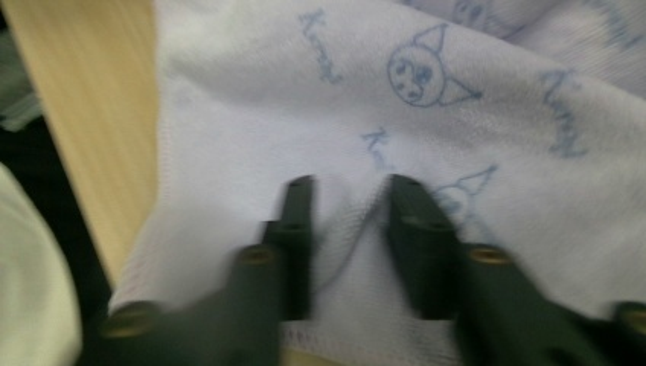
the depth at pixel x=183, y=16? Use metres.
It's roughly 0.158 meters from the lens.

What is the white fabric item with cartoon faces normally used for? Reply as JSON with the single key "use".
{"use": "wiping or drying"}

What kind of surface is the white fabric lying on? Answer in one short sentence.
The white fabric is lying on a light wooden surface.

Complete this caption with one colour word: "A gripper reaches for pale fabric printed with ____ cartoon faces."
Blue

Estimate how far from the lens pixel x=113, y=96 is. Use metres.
It's 0.169 meters away.

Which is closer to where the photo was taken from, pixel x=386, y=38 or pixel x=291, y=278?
It's pixel x=291, y=278.

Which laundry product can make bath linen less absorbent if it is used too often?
Fabric softener

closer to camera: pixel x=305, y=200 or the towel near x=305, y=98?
That's pixel x=305, y=200.

